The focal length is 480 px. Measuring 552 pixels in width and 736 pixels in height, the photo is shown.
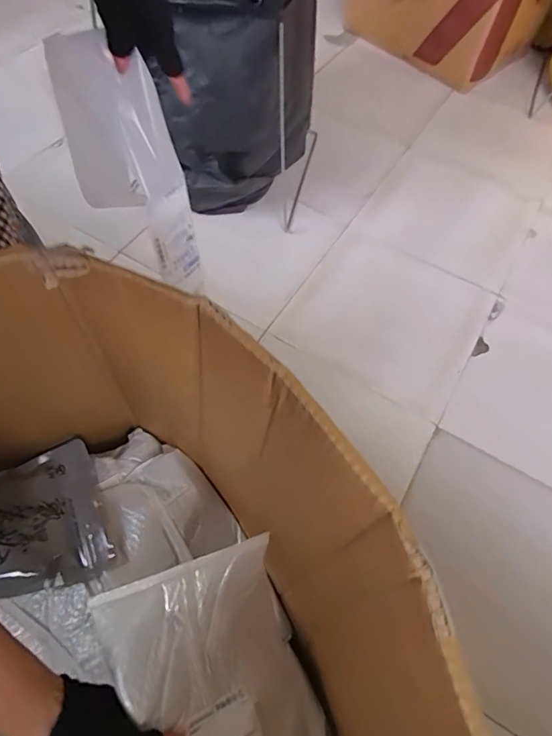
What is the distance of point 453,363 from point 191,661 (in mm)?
990

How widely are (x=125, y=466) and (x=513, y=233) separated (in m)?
1.39

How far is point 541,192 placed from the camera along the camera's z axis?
1.62 meters

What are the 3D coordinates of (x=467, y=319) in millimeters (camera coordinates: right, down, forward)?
(528, -133, 1330)

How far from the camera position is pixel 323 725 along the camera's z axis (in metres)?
0.56

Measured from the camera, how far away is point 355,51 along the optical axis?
75.99 inches

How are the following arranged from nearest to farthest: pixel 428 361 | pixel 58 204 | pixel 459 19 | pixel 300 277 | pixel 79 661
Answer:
pixel 79 661 → pixel 428 361 → pixel 300 277 → pixel 58 204 → pixel 459 19

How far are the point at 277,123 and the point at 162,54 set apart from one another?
2.362 ft

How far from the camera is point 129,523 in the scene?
62.3 cm

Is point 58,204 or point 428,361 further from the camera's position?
point 58,204

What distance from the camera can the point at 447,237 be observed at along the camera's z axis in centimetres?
150.9

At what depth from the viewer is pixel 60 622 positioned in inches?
23.06

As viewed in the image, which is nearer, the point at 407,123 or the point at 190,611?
the point at 190,611

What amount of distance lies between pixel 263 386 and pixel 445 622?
0.20m

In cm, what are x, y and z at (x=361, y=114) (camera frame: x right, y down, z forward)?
(31.6, -93.3, 178.1)

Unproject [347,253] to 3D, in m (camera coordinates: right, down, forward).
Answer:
(0.212, -0.337, 1.424)

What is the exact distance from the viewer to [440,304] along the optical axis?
4.421ft

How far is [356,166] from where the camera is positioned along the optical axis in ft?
5.37

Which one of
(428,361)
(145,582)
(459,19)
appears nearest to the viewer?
(145,582)

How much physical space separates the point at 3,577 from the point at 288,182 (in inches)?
52.52

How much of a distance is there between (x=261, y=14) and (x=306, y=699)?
1162mm

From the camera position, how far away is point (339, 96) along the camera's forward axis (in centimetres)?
178.4

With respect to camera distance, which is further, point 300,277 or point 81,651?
point 300,277
